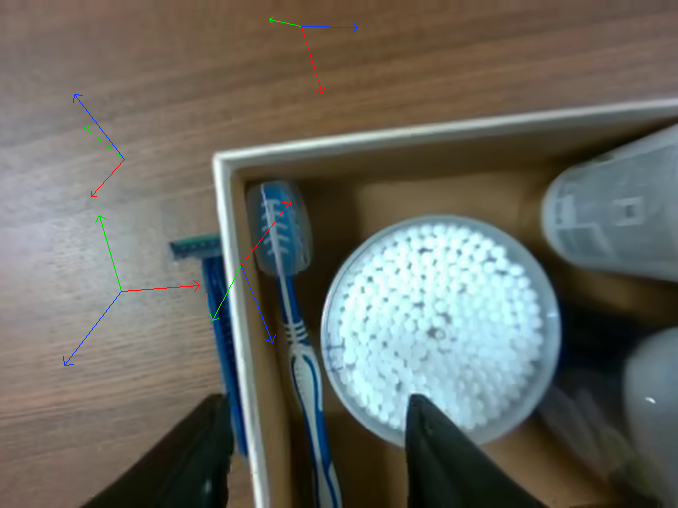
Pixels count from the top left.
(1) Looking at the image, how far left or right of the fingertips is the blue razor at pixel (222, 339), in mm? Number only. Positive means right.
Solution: -50
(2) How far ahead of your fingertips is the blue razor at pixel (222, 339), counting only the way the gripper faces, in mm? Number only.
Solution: 118
